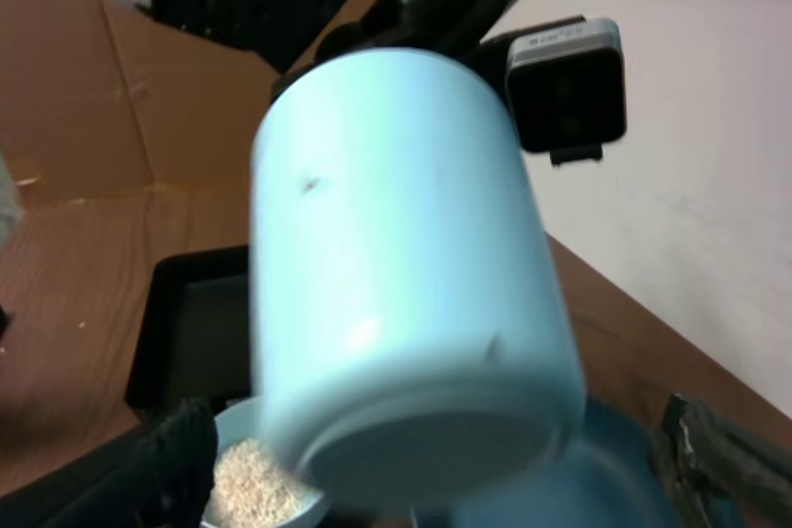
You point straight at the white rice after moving 5.2 inches to the left and 9.6 inches down.
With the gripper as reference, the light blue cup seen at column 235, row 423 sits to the left.
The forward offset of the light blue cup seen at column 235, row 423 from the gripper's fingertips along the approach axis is 9.1 inches.
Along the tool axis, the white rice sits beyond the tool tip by 7.2 inches.
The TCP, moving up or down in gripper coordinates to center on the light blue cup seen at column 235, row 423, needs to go 8.5 inches down.
